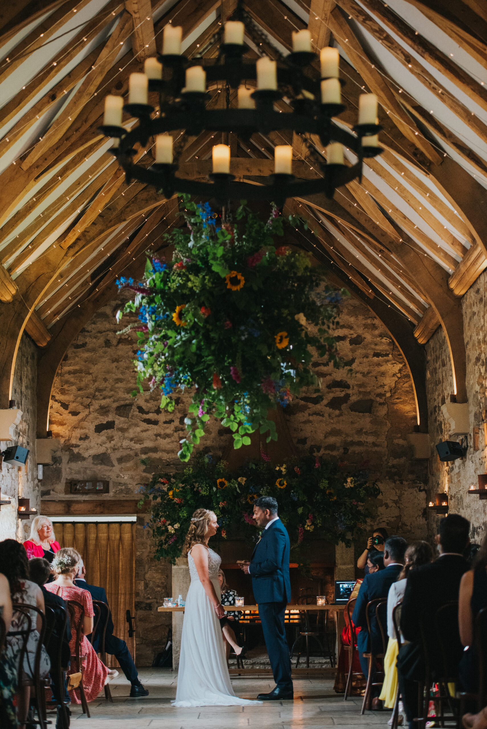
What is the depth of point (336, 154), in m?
3.289
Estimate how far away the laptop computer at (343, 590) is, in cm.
775.8
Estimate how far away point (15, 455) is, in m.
8.094
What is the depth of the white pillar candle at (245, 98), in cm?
319.9
